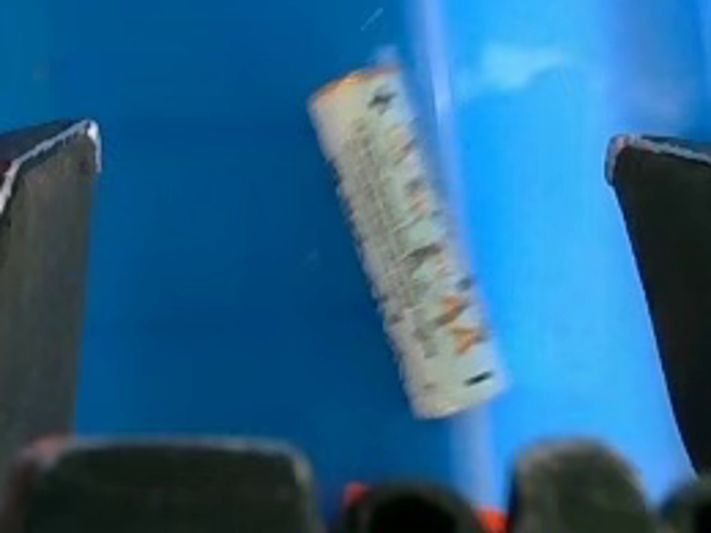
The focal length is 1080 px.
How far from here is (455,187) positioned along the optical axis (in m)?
0.161

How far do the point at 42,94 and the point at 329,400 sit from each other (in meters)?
0.057

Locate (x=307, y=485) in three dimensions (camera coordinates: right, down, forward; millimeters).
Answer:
(-3, 11, 57)

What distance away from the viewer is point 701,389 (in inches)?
3.62

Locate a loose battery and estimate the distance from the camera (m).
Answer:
[406, 236], 0.153 m

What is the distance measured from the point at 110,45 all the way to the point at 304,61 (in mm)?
28

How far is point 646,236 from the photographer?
0.101 metres

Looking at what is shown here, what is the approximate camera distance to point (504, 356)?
6.23 inches

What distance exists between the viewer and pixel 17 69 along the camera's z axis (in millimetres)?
142

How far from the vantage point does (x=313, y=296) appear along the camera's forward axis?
5.85 inches

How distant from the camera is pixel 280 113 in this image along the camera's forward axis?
0.151 m

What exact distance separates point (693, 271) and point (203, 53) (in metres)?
0.082

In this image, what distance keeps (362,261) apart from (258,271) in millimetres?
15

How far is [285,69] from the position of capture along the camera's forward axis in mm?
153

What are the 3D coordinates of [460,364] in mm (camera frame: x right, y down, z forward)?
(14, 13, 154)
